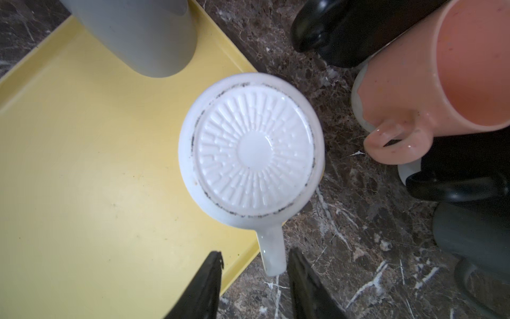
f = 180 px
Operator: Which edge of the black ceramic mug at (464,173), right or left as the camera sees it, should a person grab to hold it at the end nearest the gripper?
Options: right | left
Robot: left
Operator: Is it true that the part of the yellow tray at (109,237) is anywhere but the left half of the image?
Options: yes | no
Robot: no
